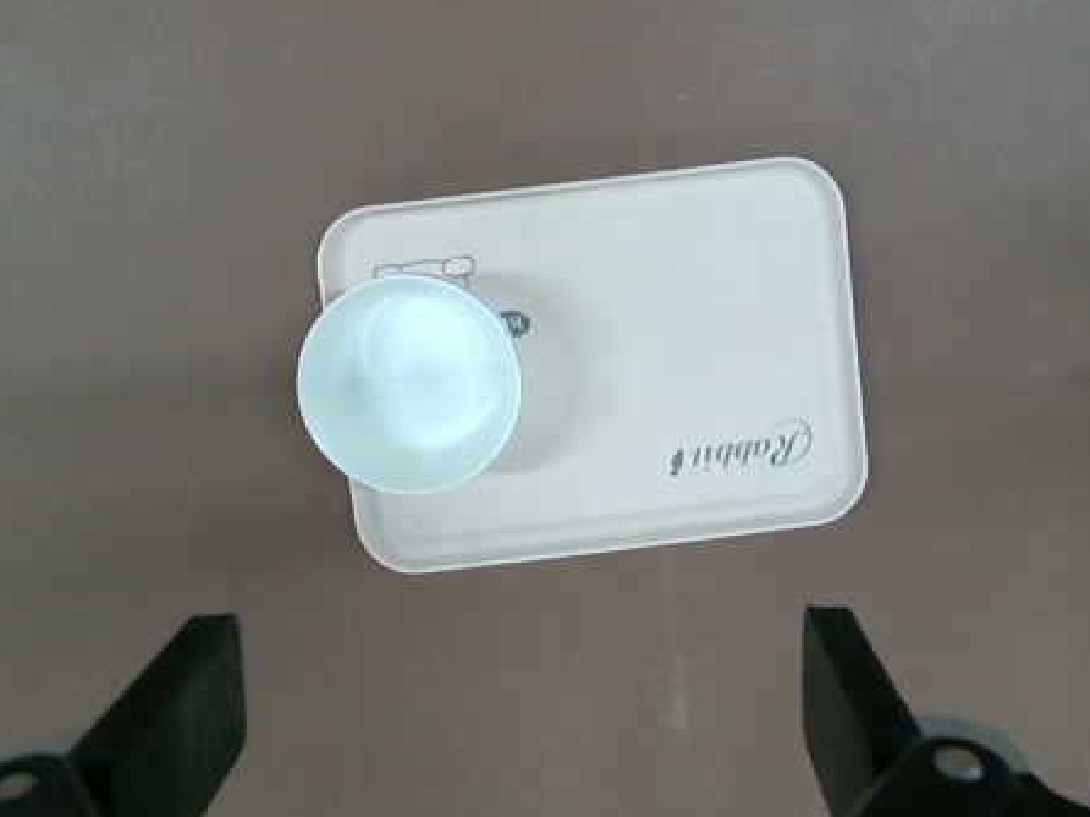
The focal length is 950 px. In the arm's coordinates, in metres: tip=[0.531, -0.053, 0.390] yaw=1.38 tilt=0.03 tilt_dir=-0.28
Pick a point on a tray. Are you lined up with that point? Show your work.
Tray: pixel (673, 306)
Where the gripper would land: (571, 296)
Error right in the picture ≈ 0.060 m
Error up in the picture ≈ -0.008 m
Picture right, in the arm's axes = (cos(yaw), sin(yaw)) = (cos(1.38), sin(1.38)) = (0.190, 0.982)
Picture up, in the arm's axes = (-sin(yaw), cos(yaw)) = (-0.982, 0.190)
Move = error right × picture right + error up × picture up = 0.060 × (0.190, 0.982) + (-0.008) × (-0.982, 0.190) = (0.019, 0.057) m
Target = tip + move = (0.531, -0.053) + (0.019, 0.057) = (0.550, 0.004) m
Distance to move = √(0.019² + 0.057²) = 0.060 m
Lined up (within 0.02 m)? 0.060 ≥ 0.02, so no
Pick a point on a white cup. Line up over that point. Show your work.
White cup: pixel (409, 368)
Where the gripper would land: (571, 296)
Error right in the picture ≈ -0.093 m
Error up in the picture ≈ -0.037 m
Picture right, in the arm's axes = (cos(yaw), sin(yaw)) = (cos(1.38), sin(1.38)) = (0.190, 0.982)
Picture up, in the arm's axes = (-sin(yaw), cos(yaw)) = (-0.982, 0.190)
Move = error right × picture right + error up × picture up = -0.093 × (0.190, 0.982) + (-0.037) × (-0.982, 0.190) = (0.019, -0.098) m
Target = tip + move = (0.531, -0.053) + (0.019, -0.098) = (0.550, -0.151) m
Distance to move = √(0.019² + (-0.098)²) = 0.100 m
Lined up before the move (within 0.02 m)? 0.100 ≥ 0.02, so no
